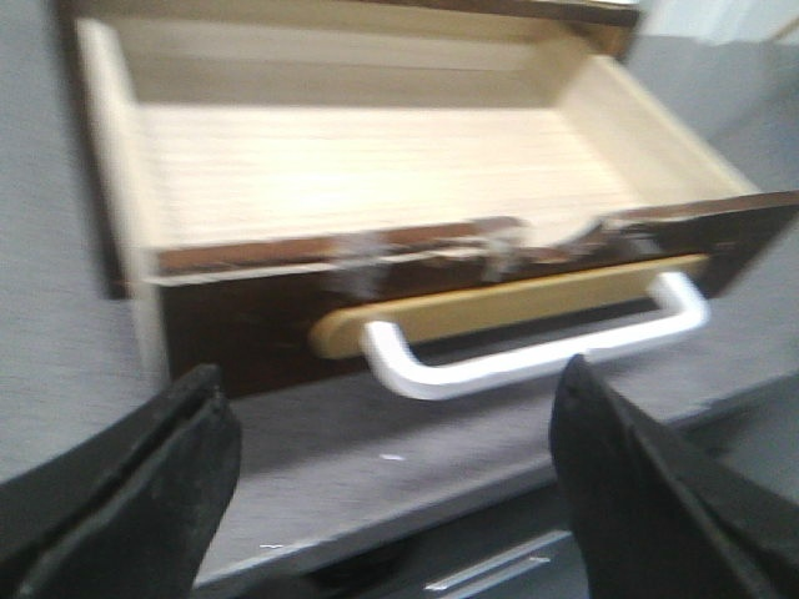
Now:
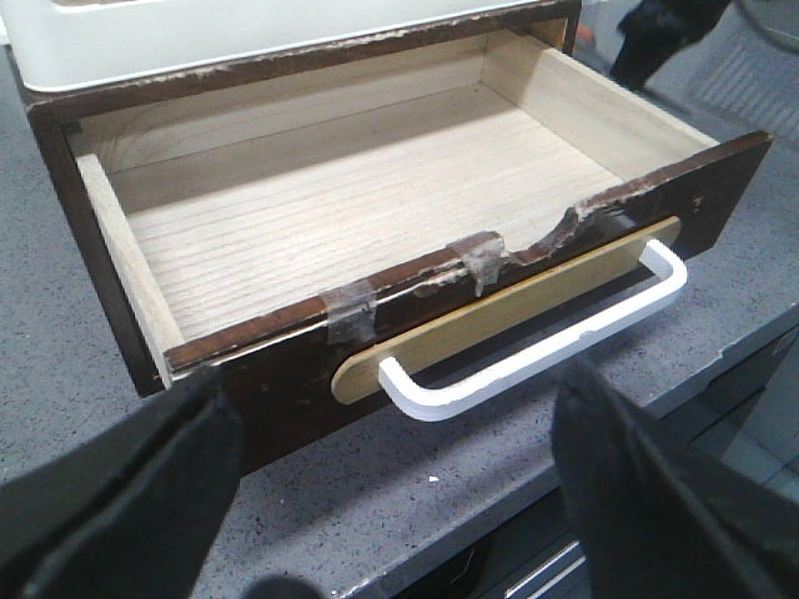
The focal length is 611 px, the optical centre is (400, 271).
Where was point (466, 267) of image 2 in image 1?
[484, 248]
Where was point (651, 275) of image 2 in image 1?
[656, 308]
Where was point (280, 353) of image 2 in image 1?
[270, 287]
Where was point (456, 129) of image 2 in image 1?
[490, 111]
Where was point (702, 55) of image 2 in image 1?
[733, 110]
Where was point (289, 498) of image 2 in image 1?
hidden
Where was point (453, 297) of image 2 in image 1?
[463, 276]
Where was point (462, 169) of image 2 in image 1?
[488, 152]
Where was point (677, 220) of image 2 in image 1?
[705, 258]
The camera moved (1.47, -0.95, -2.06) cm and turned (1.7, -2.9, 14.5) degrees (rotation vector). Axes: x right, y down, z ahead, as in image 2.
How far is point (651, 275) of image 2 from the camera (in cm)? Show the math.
In image 1: (656, 308)
Lens distortion: small
Without the rotation = (656, 308) rotated by (-1.7, 2.9, -14.5) degrees = (697, 256)
Disparity in x = 697 - 651 = 46 px
Pixels from centre = 697 - 400 = 297 px
Depth = (focal length · move right - pixels from centre · move ahead) / disparity = (611 · 1.47 - 297 · (-2.06)) / 46 = (898.17 - (-611.82)) / 46 = 1509.99 / 46 = 32.8 cm
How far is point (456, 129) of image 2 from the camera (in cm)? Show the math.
In image 1: (490, 111)
Lens distortion: small
Without the rotation = (490, 111) rotated by (-1.7, 2.9, -14.5) degrees = (480, 108)
Disparity in x = 480 - 456 = 24 px
Pixels from centre = 480 - 400 = 80 px
Depth = (focal length · move right - pixels from centre · move ahead) / disparity = (611 · 1.47 - 80 · (-2.06)) / 24 = (898.17 - (-164.8)) / 24 = 1062.97 / 24 = 44.3 cm
